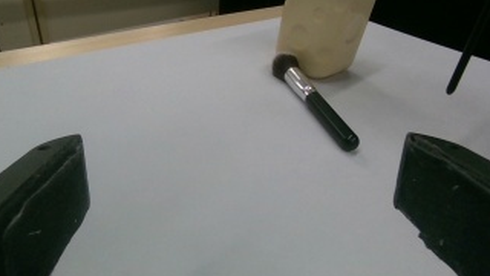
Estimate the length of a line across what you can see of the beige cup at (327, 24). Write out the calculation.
True span ≈ 9.7 cm
Opposite edges: (282, 12), (362, 34)
Span in pixels = sqrt((362 - 282)^2 + (34 - 12)^2) = 83 px
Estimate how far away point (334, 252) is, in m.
0.213
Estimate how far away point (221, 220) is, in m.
0.226
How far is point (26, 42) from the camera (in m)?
1.388
